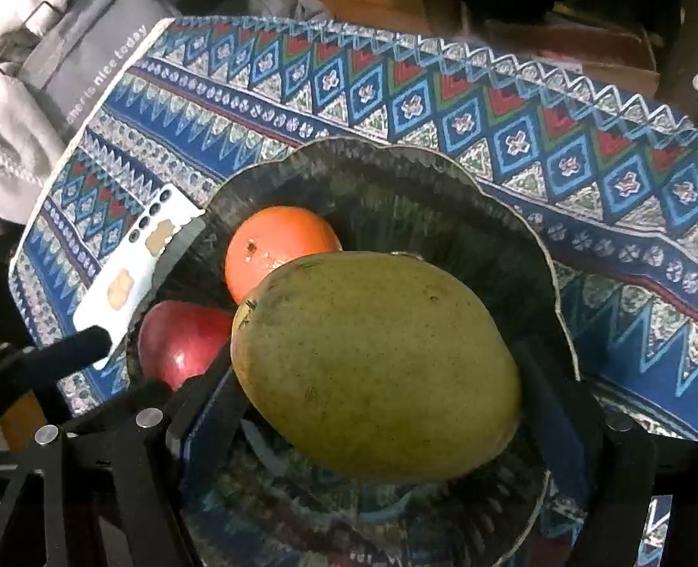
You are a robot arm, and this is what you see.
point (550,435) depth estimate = 3.1 inches
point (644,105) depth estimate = 6.5 inches
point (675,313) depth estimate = 5.3 inches
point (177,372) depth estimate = 7.0 inches
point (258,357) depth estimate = 3.5 inches
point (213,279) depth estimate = 10.1 inches
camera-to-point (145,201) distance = 12.6 inches
